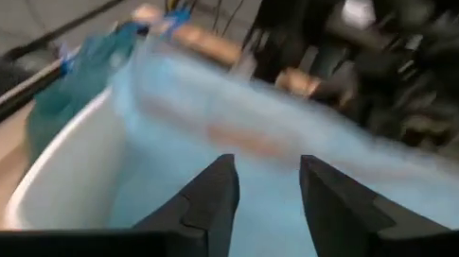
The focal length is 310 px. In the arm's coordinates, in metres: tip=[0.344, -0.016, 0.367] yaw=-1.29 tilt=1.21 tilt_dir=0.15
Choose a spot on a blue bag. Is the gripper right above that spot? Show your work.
Blue bag: at (258, 123)
Where the gripper would land: below the image
Error right in the image ≈ 0.032 m
Error up in the image ≈ 0.127 m
Image right, in the arm's axes = (cos(yaw), sin(yaw)) = (cos(-1.29), sin(-1.29)) = (0.277, -0.961)
Image up, in the arm's axes = (-sin(yaw), cos(yaw)) = (0.961, 0.277)
Move = error right * image right + error up * image up = 0.032 * (0.277, -0.961) + 0.127 * (0.961, 0.277) = (0.131, 0.004) m
New position = tip + move = (0.344, -0.016) + (0.131, 0.004) = (0.475, -0.012) m
Distance to move = sqrt(0.131^2 + 0.004^2) = 0.131 m
Lined up (within 0.02 m)? 0.131 >= 0.02, so no
